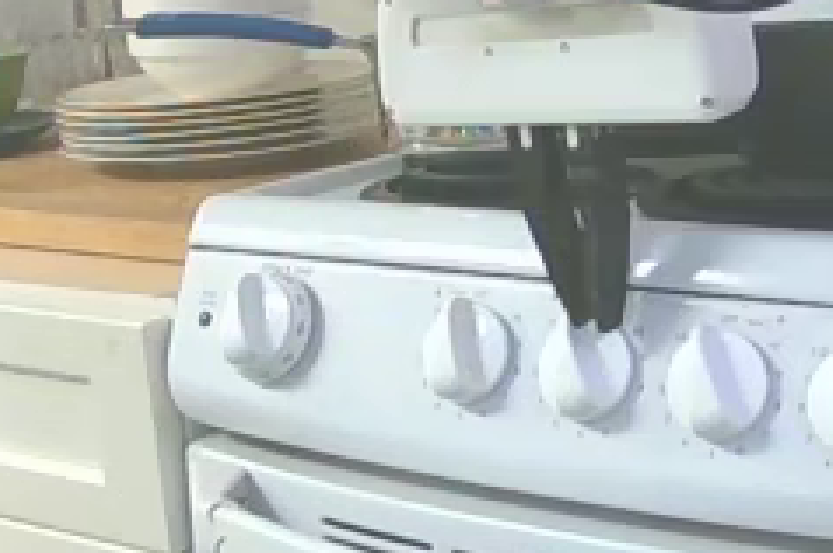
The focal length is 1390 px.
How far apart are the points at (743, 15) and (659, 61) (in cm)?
4.1
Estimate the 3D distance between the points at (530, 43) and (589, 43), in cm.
3.4
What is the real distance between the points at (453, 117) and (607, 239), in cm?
9.5
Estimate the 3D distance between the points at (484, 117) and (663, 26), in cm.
11.5
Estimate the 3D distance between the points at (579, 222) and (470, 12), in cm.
11.0
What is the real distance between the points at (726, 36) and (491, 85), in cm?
12.5
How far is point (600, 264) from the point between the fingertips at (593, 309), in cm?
2.8
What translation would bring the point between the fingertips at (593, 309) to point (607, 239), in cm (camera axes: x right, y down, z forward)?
0.7, -3.4, -1.4
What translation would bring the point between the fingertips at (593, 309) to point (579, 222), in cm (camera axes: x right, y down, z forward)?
-0.6, -4.3, -2.0
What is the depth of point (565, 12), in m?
0.611
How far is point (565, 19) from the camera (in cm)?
61.2
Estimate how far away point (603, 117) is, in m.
0.623
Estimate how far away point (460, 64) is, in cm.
65.1
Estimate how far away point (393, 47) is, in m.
0.674
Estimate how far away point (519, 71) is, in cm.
62.9
